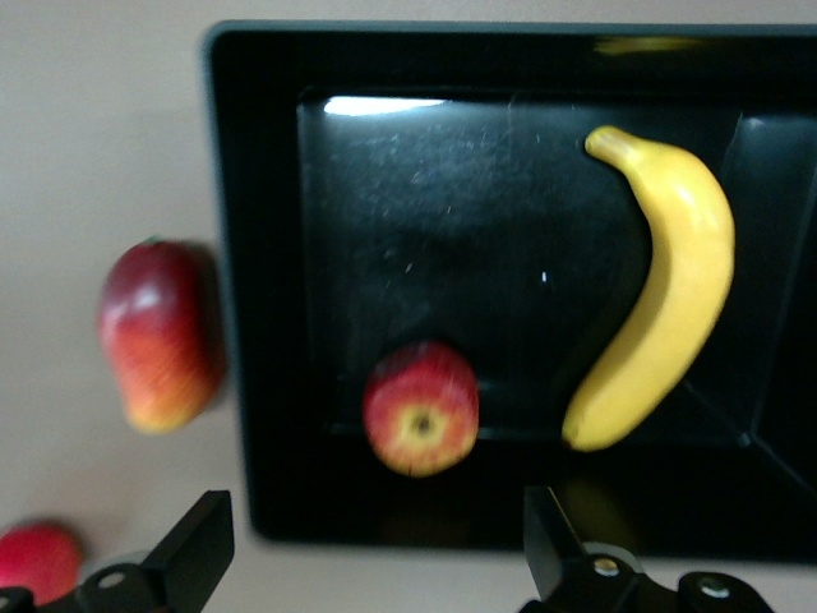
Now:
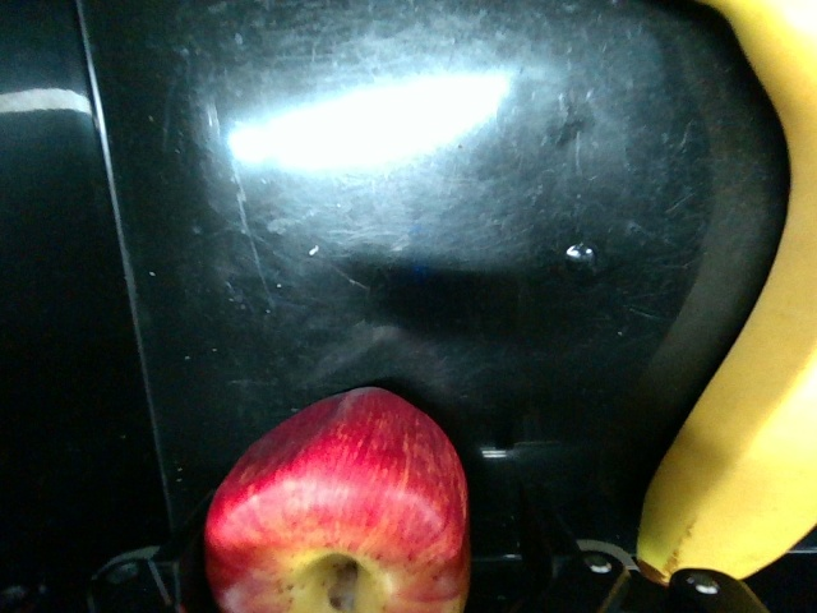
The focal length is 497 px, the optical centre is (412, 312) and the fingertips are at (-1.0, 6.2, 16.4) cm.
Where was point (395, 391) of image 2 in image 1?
[442, 341]
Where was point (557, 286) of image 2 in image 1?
[532, 295]
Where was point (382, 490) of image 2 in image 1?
[442, 383]
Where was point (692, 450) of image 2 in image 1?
[591, 380]
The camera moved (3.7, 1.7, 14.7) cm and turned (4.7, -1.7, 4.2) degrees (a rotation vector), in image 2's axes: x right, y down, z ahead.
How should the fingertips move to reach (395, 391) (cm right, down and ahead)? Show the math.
In image 1: (442, 341)
Lens distortion: small
Without the rotation = (442, 341) rotated by (-4.7, 1.7, -4.2) degrees = (461, 379)
Parallax in x = 461 - 395 = 66 px
Pixels from centre = 461 - 412 = 49 px
Depth = (focal length · move right - pixels from centre · move ahead) / parallax = (497 · 3.7 - 49 · 14.7) / 66 = (1838.9 - 720.3) / 66 = 1118.6 / 66 = 16.9 cm
Right of the camera = (x - centre x) · depth / focal length = (395 - 412) · 16.9 / 497 = -0.6 cm
Down from the camera = (y - centre y) · depth / focal length = (391 - 312) · 16.9 / 497 = 2.7 cm
Offset = (right, down, depth) - fingertips = (-0.6, 2.7, 16.9) - (-1.0, 6.2, 16.4) = (0.4, -3.5, 0.5) cm
Would the fingertips close on that exact spot? no
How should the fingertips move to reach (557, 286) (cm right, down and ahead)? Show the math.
In image 1: (532, 295)
Lens distortion: small
Without the rotation = (532, 295) rotated by (-4.7, 1.7, -4.2) degrees = (548, 326)
Parallax in y = 326 - 286 = 40 px
Pixels from centre = 326 - 312 = 14 px
Depth = (focal length · move down - pixels from centre · move ahead) / parallax = (497 · 1.7 - 14 · 14.7) / 40 = (844.9 - 205.8) / 40 = 639.1 / 40 = 16.0 cm
Right of the camera = (x - centre x) · depth / focal length = (557 - 412) · 16.0 / 497 = 4.7 cm
Down from the camera = (y - centre y) · depth / focal length = (286 - 312) · 16.0 / 497 = -0.8 cm
Offset = (right, down, depth) - fingertips = (4.7, -0.8, 16.0) - (-1.0, 6.2, 16.4) = (5.7, -7.0, -0.4) cm
Would the fingertips close on that exact spot? no
